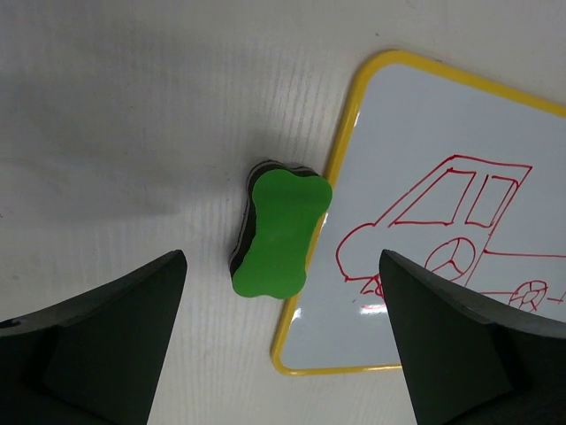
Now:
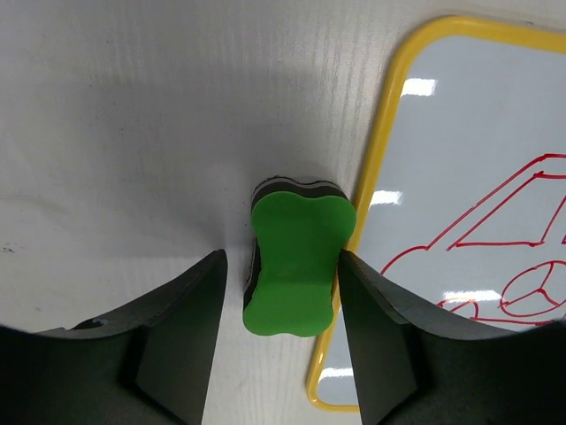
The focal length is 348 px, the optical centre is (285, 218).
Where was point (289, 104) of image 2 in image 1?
[276, 99]
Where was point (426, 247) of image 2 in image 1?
[374, 224]
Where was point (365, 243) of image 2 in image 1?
[326, 219]
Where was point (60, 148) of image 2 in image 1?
[70, 118]
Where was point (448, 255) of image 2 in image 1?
[389, 231]
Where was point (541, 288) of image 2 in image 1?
[451, 259]
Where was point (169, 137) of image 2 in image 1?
[173, 117]
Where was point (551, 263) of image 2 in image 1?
[458, 239]
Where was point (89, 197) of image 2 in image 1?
[91, 166]
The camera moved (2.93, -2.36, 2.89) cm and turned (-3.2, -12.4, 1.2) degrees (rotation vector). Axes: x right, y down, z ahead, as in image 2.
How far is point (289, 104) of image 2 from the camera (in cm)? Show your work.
Match in image 1: (276, 99)
Lens distortion: small
Without the rotation = (276, 99) rotated by (3.2, 12.4, -1.2) degrees = (350, 74)
Shift in x = 350 − 289 = 61 px
Pixels from centre = 350 − 285 = 65 px
Depth = (focal length × move right − pixels from centre × move ahead) ÷ shift = (348 × 2.93 − 65 × 2.89) ÷ 61 = (1019.64 − 187.85) ÷ 61 = 831.79 ÷ 61 = 13.6 cm
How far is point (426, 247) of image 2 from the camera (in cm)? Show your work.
Match in image 1: (374, 224)
Lens distortion: small
Without the rotation = (374, 224) rotated by (3.2, 12.4, -1.2) degrees = (460, 201)
Shift in y = 201 − 247 = -46 px
Pixels from centre = 201 − 218 = -17 px
Depth = (focal length × move down − pixels from centre × move ahead) ÷ shift = (348 × (-2.36) − (-17) × 2.89) ÷ (-46) = (-821.28 − (-49.13)) ÷ (-46) = -772.15 ÷ (-46) = 16.8 cm
